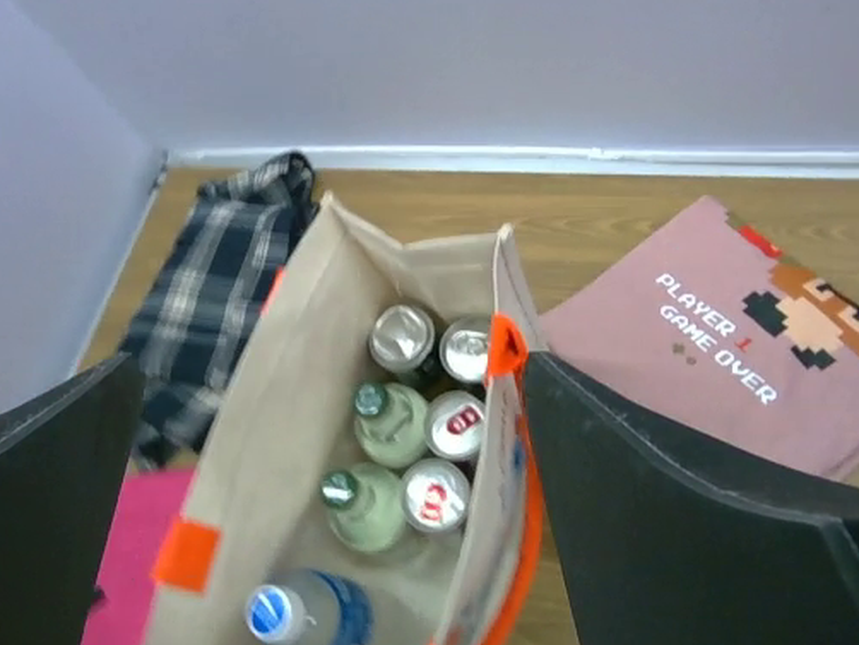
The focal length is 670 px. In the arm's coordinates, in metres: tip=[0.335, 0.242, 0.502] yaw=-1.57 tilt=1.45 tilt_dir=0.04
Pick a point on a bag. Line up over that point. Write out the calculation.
Bag: at (248, 431)
Where the gripper would land: (562, 609)
Offset right in the picture ≈ -0.165 m
Offset up in the picture ≈ 0.095 m
Picture right, in the arm's axes = (cos(yaw), sin(yaw)) = (cos(-1.57), sin(-1.57)) = (0.001, -1.000)
Picture up, in the arm's axes = (-sin(yaw), cos(yaw)) = (1.000, 0.001)
Move = offset right * picture right + offset up * picture up = -0.165 * (0.001, -1.000) + 0.095 * (1.000, 0.001) = (0.095, 0.165) m
Target = tip + move = (0.335, 0.242) + (0.095, 0.165) = (0.430, 0.407) m
Length of the move = sqrt(0.095^2 + 0.165^2) = 0.190 m
Already lined up (within 0.02 m)? 0.190 >= 0.02, so no
